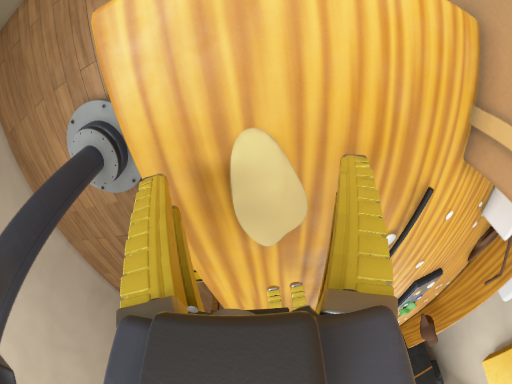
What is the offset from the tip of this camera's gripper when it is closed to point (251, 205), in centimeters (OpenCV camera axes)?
(-0.3, 1.7, 6.0)

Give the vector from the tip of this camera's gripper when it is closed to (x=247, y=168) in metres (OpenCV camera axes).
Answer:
(-0.006, -0.018, 0.035)

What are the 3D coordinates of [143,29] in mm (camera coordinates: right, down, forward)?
(-88, -127, 105)

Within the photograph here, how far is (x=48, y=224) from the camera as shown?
412 mm

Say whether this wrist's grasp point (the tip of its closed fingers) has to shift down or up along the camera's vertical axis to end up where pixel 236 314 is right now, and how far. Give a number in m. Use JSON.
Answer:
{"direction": "down", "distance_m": 0.026}

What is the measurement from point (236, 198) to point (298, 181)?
64 millimetres

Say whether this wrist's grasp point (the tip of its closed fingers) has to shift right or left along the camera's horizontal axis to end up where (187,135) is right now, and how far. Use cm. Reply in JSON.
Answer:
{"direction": "left", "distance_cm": 5.8}

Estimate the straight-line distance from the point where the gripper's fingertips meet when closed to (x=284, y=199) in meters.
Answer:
0.070

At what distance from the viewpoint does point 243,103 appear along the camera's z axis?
6.02 inches

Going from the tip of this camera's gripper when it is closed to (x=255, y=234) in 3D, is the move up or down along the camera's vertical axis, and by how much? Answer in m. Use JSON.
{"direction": "down", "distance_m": 0.052}

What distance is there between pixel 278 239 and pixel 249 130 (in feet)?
0.453

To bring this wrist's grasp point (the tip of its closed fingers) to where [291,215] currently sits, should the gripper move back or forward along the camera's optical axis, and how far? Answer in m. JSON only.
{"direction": "forward", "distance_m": 0.077}

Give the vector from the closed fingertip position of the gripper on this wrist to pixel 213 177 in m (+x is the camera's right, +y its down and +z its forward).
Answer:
(-0.039, -0.011, 0.045)

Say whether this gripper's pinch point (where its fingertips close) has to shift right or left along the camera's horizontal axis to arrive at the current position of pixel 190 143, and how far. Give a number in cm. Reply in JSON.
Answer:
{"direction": "left", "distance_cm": 5.6}

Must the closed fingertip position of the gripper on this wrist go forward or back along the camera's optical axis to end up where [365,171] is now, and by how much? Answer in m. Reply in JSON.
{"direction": "back", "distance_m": 0.040}

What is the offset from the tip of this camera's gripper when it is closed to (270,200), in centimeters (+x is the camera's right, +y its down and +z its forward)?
(1.6, 1.2, 5.8)

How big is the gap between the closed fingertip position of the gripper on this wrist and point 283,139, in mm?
57

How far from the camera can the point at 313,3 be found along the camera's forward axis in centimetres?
10.4

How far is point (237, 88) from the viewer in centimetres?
14.5

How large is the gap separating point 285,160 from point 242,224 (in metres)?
0.086
